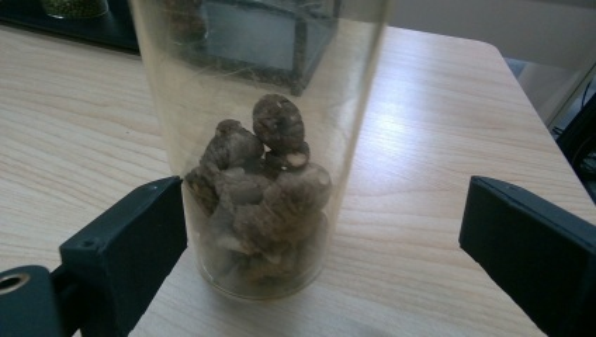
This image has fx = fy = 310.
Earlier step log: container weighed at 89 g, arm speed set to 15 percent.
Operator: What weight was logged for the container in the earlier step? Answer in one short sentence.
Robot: The container was logged at 89 g.
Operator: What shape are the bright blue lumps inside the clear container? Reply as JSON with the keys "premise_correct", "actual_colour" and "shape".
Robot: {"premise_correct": false, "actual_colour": "dark brown", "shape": "irregular and rounded"}
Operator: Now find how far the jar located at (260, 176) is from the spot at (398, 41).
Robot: 14.8 inches
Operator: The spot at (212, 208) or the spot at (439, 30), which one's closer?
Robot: the spot at (212, 208)
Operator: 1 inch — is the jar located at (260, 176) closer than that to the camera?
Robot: no
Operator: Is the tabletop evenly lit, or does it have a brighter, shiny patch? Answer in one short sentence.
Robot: It has a brighter, shiny patch where light reflects off it.
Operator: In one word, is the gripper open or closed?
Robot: Open
